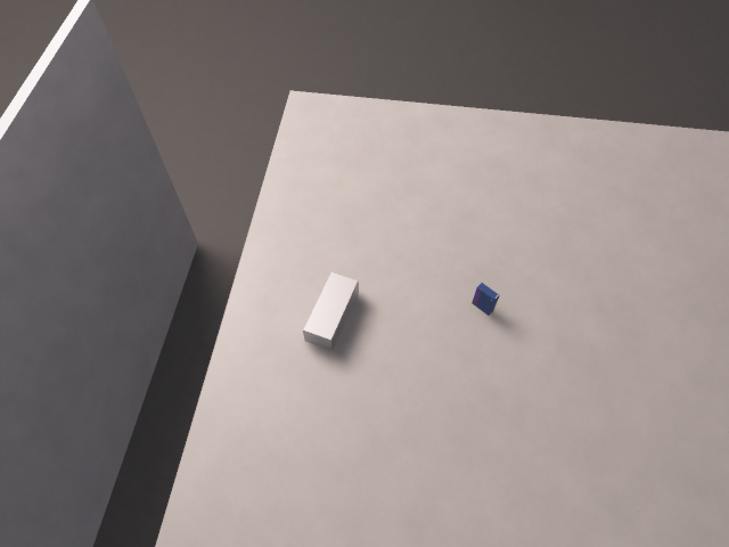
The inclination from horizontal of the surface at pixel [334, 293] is 0°.
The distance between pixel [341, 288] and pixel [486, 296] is 214 mm.
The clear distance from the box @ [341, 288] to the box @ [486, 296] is 175 mm.
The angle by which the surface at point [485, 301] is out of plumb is 1°.
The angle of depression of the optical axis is 58°.
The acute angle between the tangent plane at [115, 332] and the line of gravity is 0°.
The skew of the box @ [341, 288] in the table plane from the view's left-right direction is 69°.
